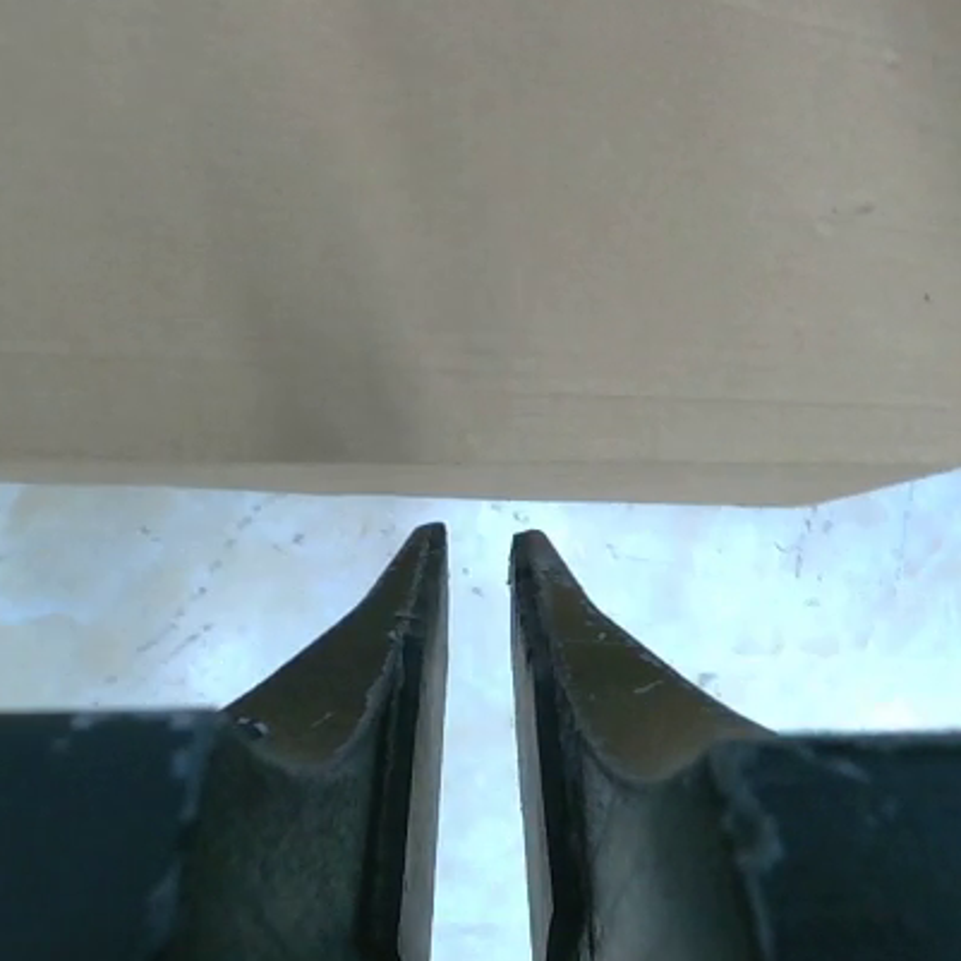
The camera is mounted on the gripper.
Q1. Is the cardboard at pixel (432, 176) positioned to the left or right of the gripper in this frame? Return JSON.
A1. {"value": "left"}

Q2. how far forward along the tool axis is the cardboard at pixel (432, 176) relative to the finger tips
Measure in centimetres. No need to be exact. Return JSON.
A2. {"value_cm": 6}

